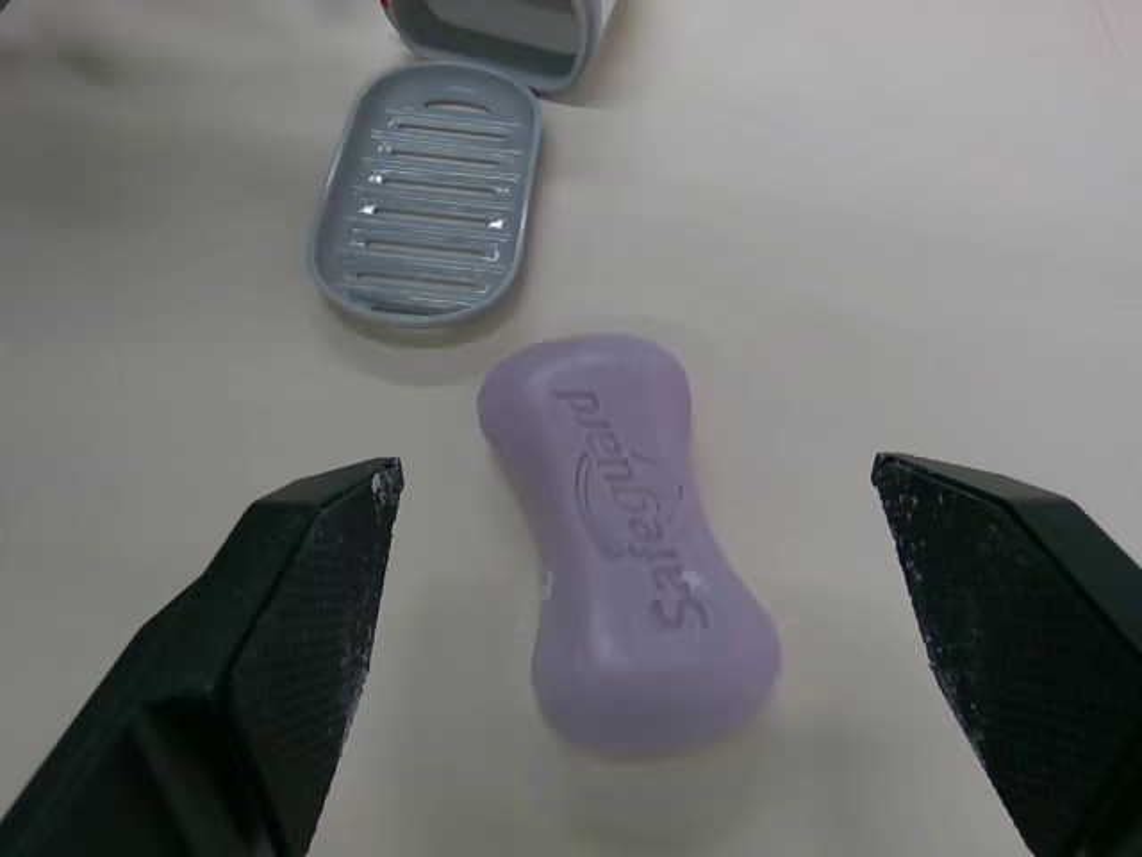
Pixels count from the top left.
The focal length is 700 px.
Query: The lid at (422, 215) — how wide is it in reality, in cm? Just the number.
Result: 6.1
Query: How far away does the lid at (422, 215) sit from the point where this was shot, in cm? Just the number.
Result: 21.0
